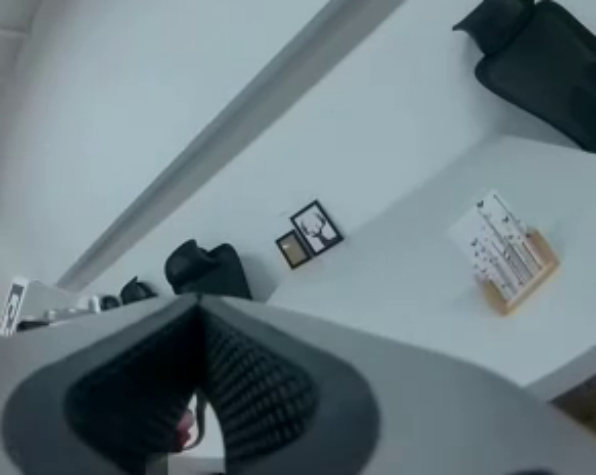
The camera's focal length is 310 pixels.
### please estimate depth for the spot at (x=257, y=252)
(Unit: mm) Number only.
1490

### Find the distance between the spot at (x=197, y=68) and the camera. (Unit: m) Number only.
1.123

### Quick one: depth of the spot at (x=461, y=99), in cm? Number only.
103.0

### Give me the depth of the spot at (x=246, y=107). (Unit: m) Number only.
1.254

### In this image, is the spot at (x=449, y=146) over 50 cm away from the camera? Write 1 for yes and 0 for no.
1

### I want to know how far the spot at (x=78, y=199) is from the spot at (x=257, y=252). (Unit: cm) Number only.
119.9

